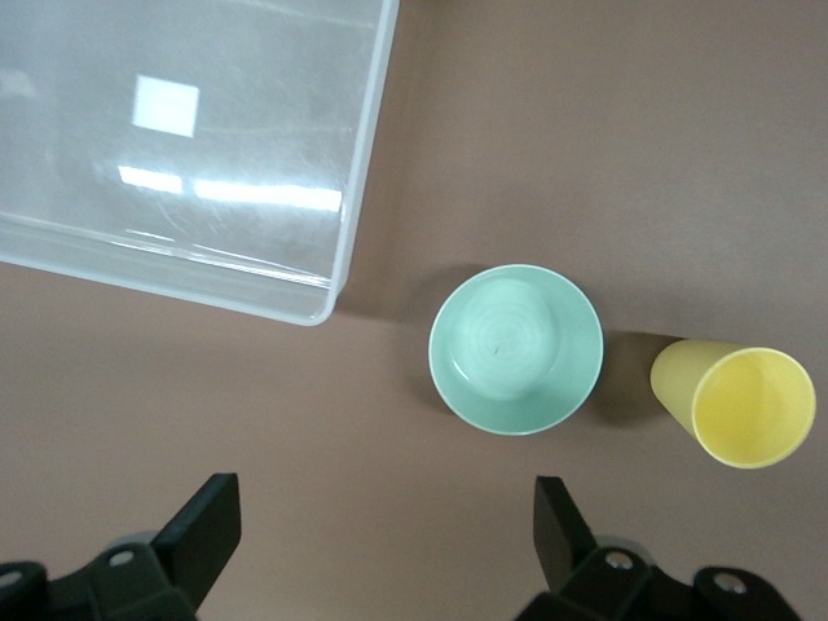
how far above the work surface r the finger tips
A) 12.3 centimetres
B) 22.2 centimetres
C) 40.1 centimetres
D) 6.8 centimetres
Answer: B) 22.2 centimetres
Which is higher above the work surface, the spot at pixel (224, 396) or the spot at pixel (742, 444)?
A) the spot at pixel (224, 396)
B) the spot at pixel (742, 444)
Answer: B) the spot at pixel (742, 444)
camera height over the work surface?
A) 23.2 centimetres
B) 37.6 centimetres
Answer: B) 37.6 centimetres
